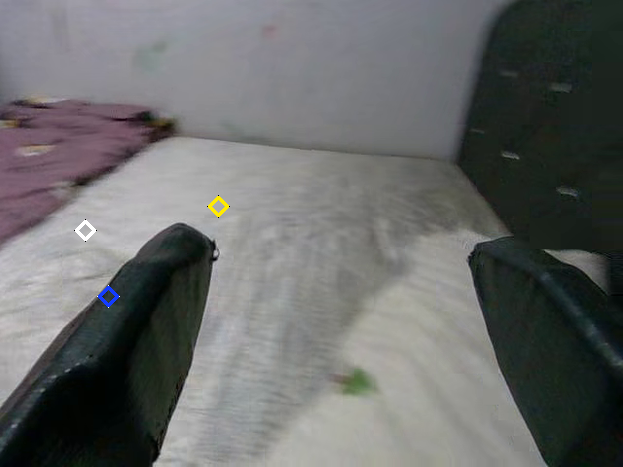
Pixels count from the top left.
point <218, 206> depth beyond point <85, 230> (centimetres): 12.8
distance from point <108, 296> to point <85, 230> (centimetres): 90.4
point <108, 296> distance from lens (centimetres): 6.5
